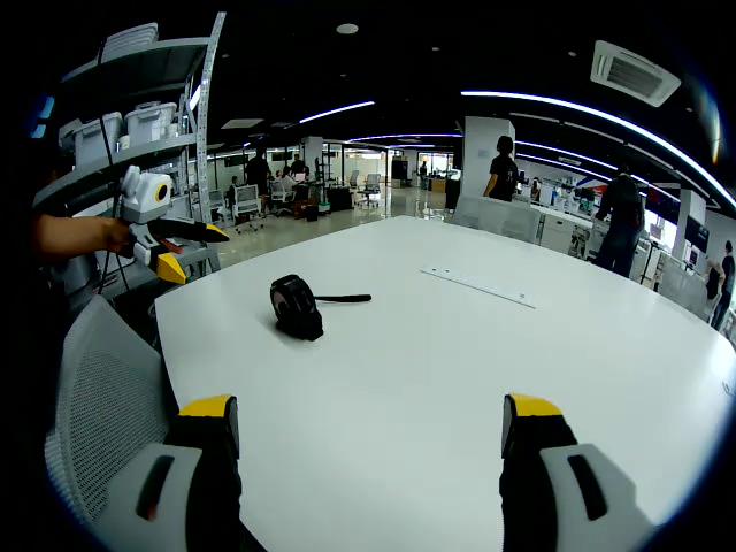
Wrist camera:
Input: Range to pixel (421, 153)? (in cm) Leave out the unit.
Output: 520.7
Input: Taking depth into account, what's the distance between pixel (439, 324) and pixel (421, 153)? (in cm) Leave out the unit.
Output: 591.8
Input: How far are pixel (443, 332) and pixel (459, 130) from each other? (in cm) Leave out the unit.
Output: 633.0
